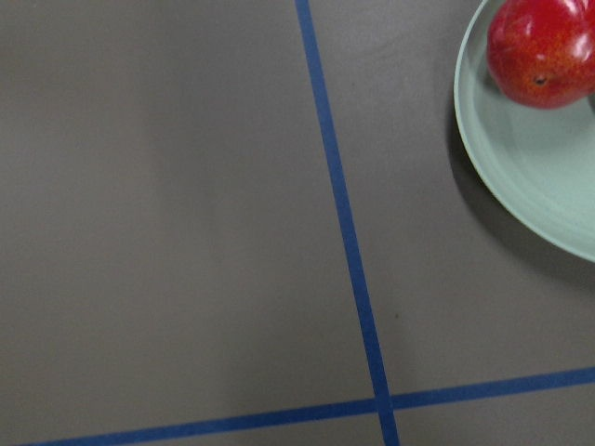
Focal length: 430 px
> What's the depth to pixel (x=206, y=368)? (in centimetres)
I'd say 33.9 cm.
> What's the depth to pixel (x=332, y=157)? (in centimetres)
I'd say 32.6 cm.
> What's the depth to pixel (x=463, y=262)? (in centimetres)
I'd say 30.0 cm.
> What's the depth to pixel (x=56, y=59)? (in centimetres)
I'd say 38.7 cm.
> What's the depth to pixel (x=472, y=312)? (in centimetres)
I'd say 29.7 cm.
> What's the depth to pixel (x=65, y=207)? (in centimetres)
I'd say 37.7 cm.
